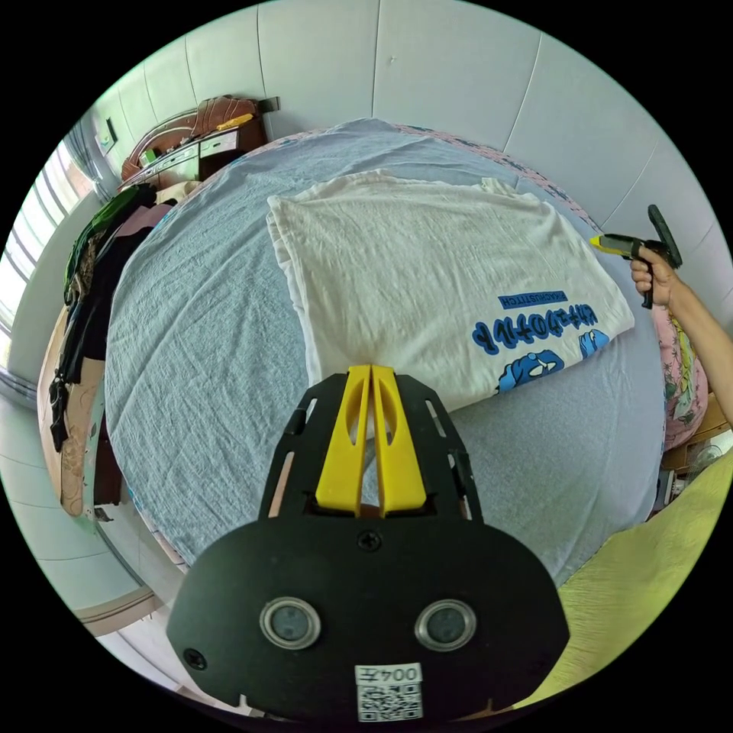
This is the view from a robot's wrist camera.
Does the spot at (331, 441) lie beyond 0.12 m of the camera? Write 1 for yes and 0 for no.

0

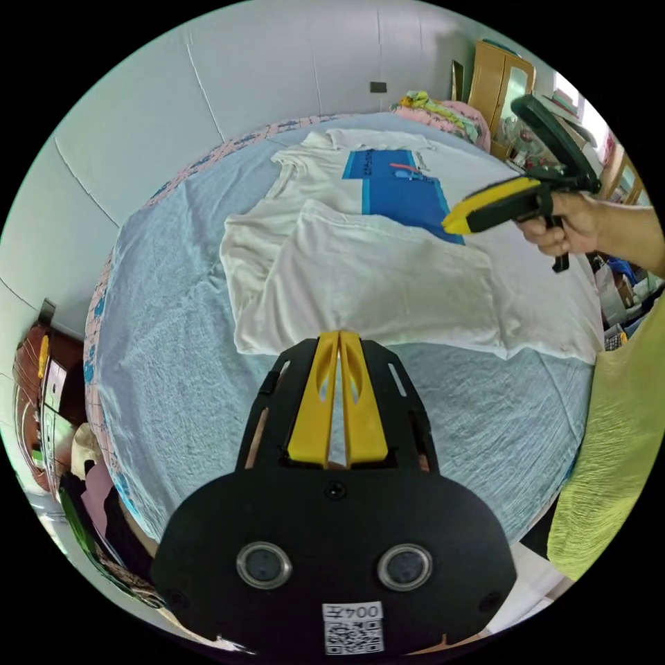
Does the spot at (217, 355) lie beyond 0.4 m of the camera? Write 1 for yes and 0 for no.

0

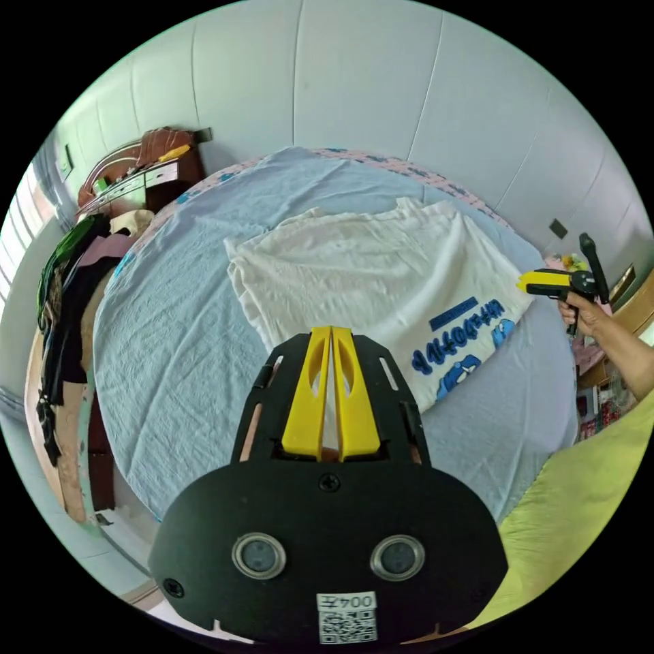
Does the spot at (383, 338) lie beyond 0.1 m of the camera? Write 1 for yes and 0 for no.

1

